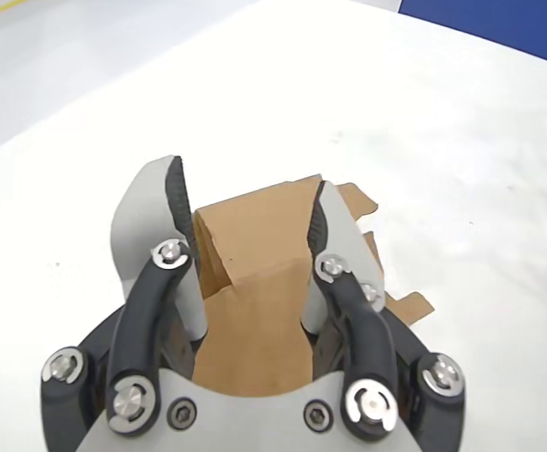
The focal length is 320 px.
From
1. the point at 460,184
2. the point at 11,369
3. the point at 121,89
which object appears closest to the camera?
the point at 11,369

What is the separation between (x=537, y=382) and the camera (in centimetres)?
24.9

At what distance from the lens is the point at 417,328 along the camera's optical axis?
0.266 m

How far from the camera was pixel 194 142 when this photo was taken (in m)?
0.364

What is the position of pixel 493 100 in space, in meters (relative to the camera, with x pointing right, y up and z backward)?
(0.311, 0.177, -0.450)

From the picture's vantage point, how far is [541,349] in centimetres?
26.3

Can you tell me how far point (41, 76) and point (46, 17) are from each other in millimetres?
731

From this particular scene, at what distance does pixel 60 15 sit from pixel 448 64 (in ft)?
7.756

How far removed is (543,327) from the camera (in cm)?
27.3

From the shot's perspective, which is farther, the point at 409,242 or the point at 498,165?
the point at 498,165

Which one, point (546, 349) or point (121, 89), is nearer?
point (546, 349)

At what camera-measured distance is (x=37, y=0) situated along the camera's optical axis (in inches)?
74.87

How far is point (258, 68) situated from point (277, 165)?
201 millimetres

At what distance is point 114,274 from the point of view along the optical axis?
0.268 m

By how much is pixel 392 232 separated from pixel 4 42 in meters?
2.360

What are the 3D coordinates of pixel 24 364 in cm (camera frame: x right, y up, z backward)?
(-18.1, -10.2, -22.4)

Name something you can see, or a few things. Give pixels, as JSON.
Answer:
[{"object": "carton", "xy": [259, 298]}]

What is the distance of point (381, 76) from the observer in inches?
18.39
